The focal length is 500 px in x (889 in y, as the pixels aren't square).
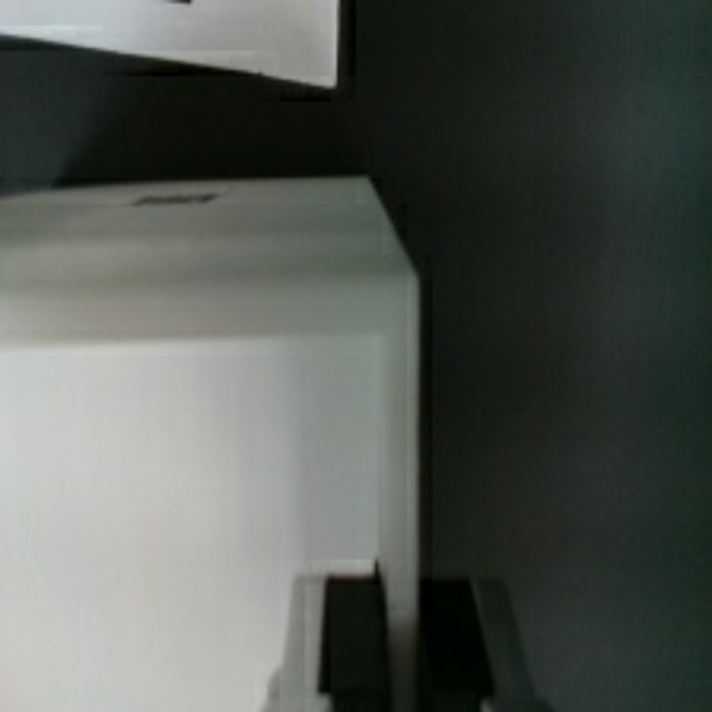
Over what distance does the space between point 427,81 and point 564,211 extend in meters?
0.059

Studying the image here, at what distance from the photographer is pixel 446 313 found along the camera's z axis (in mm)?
191

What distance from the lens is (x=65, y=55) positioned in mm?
174

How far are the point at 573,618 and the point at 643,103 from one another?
118mm

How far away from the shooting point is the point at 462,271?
190 millimetres

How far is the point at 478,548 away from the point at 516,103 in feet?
0.324

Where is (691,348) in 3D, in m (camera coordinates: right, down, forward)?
(0.130, -0.001, 0.198)

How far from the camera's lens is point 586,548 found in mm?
207

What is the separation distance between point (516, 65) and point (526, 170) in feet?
0.070

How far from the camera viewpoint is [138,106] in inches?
6.95

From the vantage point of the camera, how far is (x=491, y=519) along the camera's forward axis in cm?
20.3

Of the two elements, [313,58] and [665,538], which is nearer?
[313,58]

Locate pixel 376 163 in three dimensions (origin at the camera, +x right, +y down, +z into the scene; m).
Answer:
(0.006, -0.038, 0.183)

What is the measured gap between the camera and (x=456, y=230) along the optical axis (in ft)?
0.615

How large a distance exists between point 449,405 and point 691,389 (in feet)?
0.317

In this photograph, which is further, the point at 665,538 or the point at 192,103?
the point at 665,538

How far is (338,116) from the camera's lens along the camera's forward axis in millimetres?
180

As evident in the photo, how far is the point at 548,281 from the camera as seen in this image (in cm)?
19.2

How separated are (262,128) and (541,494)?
135 mm

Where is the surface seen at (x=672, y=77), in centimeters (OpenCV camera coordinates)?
(11.4, -5.6, 18.4)

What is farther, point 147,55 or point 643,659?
point 643,659
